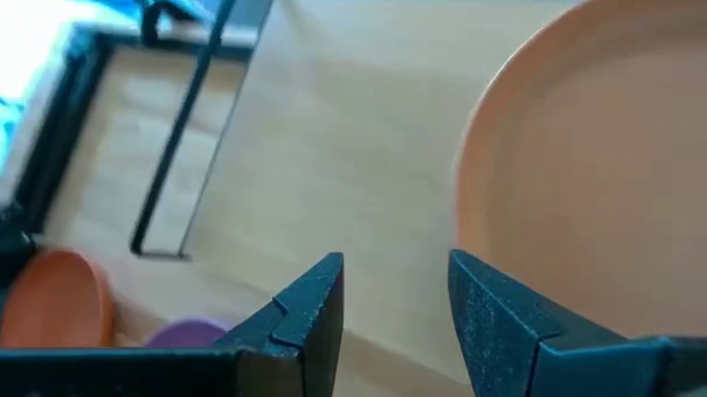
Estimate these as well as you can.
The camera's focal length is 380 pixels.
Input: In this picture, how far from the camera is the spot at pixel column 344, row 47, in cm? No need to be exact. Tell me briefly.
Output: 24 cm or so.
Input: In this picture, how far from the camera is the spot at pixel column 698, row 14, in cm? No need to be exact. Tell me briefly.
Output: 16 cm or so.
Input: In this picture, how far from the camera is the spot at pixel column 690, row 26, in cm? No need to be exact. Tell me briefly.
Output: 16 cm or so.
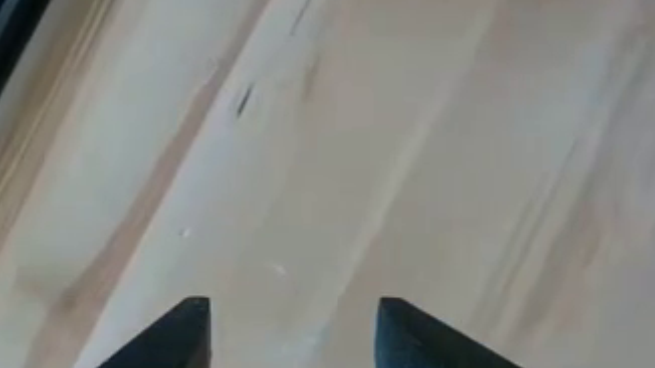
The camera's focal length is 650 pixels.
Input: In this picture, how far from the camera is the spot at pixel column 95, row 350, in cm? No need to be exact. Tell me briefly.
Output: 27 cm or so.
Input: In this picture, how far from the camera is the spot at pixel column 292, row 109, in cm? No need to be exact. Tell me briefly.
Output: 28 cm or so.
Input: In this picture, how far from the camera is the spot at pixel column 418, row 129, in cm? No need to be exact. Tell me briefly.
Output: 28 cm or so.
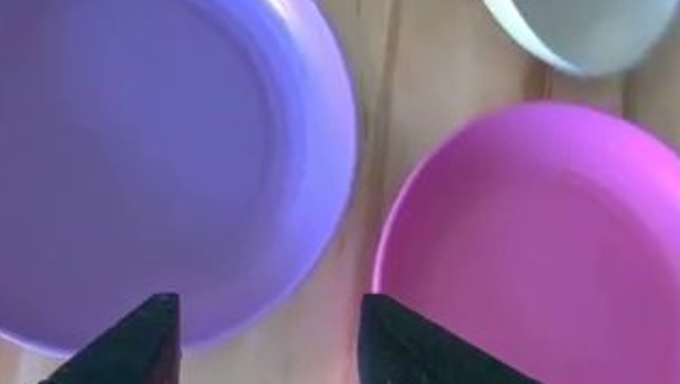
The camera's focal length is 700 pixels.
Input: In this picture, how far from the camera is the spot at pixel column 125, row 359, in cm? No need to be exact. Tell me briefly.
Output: 8 cm or so.
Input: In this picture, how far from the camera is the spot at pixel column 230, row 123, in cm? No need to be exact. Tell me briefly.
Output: 31 cm or so.
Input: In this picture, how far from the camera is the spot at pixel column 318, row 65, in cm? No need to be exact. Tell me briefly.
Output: 31 cm or so.
